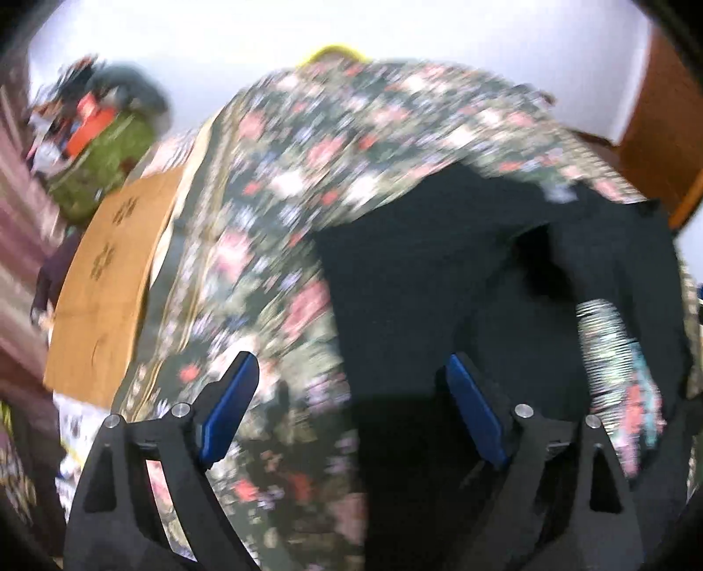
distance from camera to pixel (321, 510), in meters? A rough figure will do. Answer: 0.12
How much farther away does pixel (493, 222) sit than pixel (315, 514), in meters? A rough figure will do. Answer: 0.05
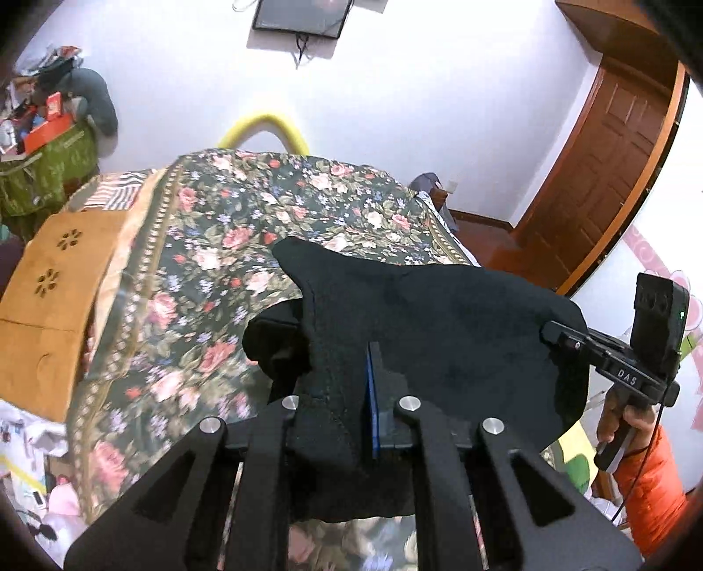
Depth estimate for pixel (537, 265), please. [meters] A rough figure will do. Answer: 1.91
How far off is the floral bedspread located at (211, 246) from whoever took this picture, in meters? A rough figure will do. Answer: 0.47
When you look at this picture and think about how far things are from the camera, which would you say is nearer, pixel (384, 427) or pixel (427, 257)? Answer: pixel (384, 427)
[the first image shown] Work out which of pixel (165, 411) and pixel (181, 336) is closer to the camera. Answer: pixel (165, 411)
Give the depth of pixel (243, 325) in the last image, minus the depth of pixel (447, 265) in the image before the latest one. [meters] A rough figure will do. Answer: 0.16
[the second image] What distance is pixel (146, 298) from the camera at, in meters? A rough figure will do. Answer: 0.33
